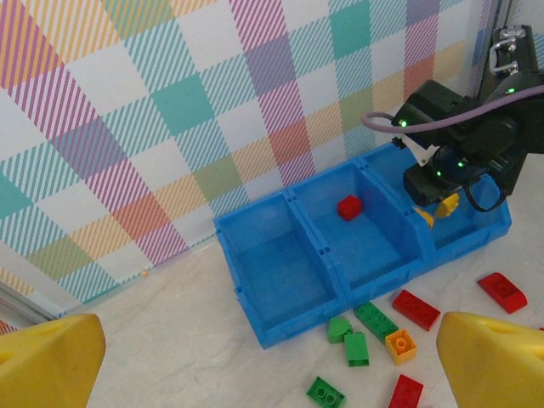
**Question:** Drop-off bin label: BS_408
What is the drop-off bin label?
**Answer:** The drop-off bin label is BS_408.

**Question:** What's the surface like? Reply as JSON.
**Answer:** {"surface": "pale, flat tabletop"}

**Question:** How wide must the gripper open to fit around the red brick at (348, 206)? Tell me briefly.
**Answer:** roughly 53 millimetres

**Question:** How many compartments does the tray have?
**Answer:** Three compartments

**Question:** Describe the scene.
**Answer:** A blue divided tray sits on a pale surface, with toy bricks in and around it. A black robot arm reaches over one end of the tray, and yellow gripper fingers show at the lower corners. Behind it is a white backdrop with a colourful checked pattern.

